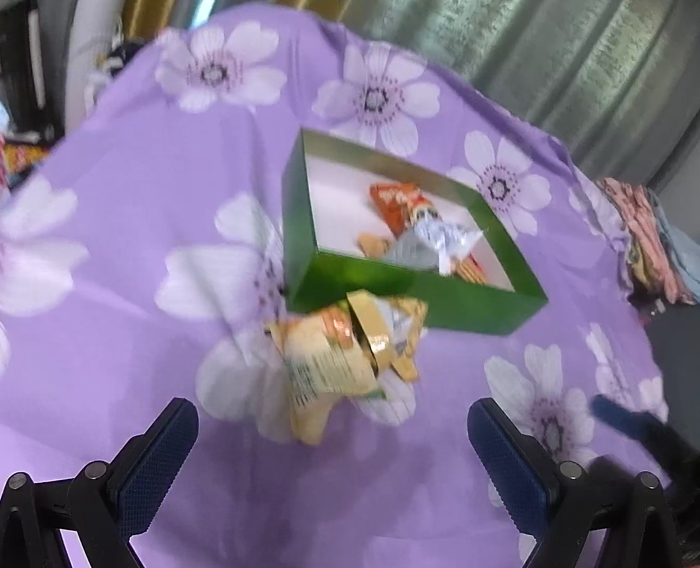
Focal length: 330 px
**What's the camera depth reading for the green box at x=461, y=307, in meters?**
0.284 meters.

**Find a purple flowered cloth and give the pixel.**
x=124, y=208

